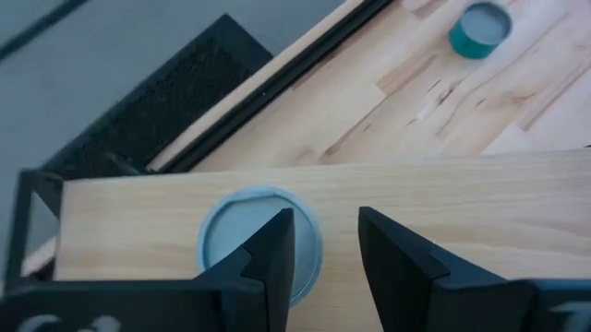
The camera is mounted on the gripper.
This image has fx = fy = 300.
Of the point at (198, 43) and the point at (16, 257), which sits deeper in the scene?

point at (198, 43)

Estimate how far from the lens the point at (464, 195) is. In millimeters, please. Roughly is fine.

215

Which one's nearer, the point at (557, 41) or the point at (186, 244)?

point at (186, 244)

How far is the point at (521, 65) from where the picture was taken in millimeters? Roughly is fine.

395

Depth of the point at (511, 179) from the viewer in millimeters? Roughly is fine.

216

